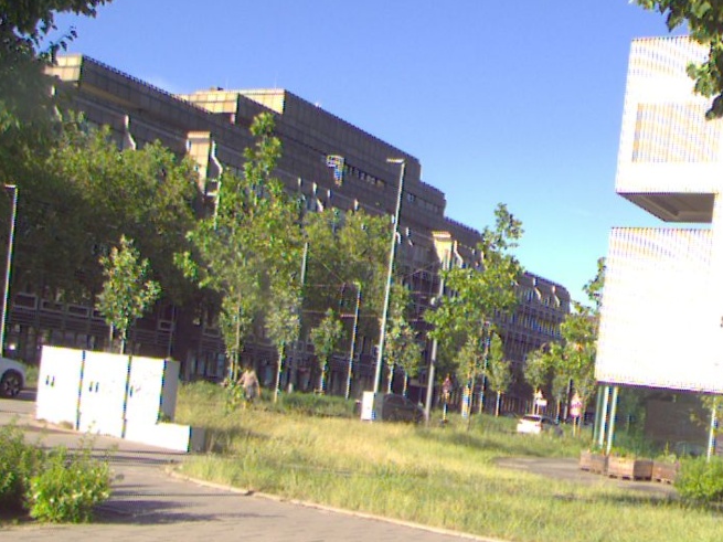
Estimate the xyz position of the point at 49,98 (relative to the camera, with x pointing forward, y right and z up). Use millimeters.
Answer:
(9750, -2561, 1332)

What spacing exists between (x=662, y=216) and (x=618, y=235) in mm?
3663

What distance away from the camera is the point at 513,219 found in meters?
38.5

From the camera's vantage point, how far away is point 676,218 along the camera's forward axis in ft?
126

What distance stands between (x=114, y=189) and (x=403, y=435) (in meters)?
50.2

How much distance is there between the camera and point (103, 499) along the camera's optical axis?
8.81 m

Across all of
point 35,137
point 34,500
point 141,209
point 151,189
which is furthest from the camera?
point 151,189

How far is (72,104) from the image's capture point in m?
9.94

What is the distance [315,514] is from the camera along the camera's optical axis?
10.8m

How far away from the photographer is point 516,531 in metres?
10.4

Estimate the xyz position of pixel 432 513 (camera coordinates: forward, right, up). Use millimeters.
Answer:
(10916, 719, -2378)

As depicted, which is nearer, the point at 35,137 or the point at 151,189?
the point at 35,137

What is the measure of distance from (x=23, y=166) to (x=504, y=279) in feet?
93.7

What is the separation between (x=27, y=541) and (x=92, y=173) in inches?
2646

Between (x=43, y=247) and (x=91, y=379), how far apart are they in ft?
182

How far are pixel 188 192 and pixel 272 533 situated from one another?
73740 millimetres

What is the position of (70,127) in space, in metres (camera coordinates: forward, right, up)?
(10.04, -2.47, 1.15)

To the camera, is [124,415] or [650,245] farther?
[650,245]

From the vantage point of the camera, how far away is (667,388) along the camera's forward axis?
33.7m

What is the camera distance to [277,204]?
89.3 feet

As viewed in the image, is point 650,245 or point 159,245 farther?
point 159,245

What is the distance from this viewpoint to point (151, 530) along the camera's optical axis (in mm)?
8886

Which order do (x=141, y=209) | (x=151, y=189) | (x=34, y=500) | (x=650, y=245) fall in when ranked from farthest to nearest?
(x=151, y=189) > (x=141, y=209) > (x=650, y=245) > (x=34, y=500)
